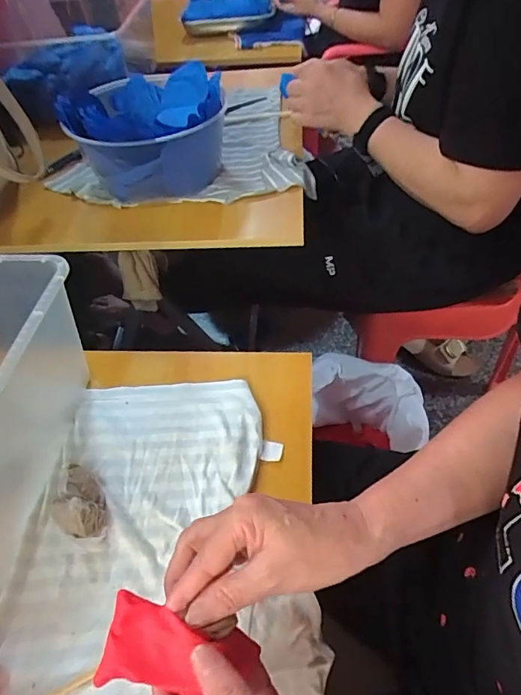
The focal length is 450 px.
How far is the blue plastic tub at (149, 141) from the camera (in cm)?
65.7
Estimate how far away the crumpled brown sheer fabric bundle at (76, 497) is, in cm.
39.7
